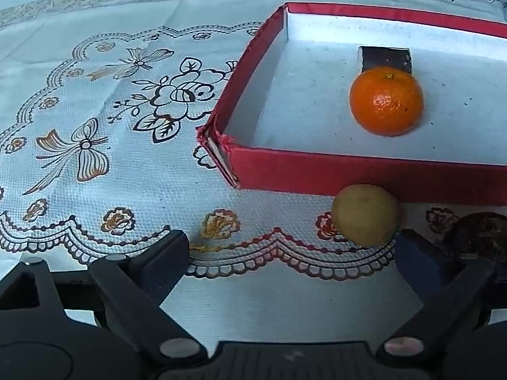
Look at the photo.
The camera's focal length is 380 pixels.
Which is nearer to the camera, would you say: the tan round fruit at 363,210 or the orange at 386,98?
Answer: The tan round fruit
